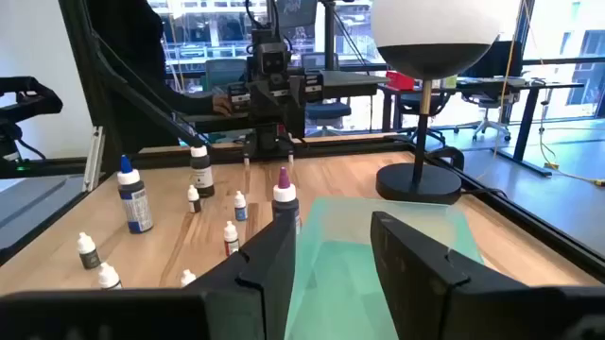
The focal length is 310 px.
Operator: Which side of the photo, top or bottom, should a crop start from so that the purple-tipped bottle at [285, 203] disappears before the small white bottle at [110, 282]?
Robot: Top
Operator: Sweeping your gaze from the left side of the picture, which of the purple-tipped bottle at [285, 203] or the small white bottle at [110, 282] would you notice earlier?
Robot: The small white bottle
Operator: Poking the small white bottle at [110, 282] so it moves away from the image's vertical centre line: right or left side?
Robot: Right
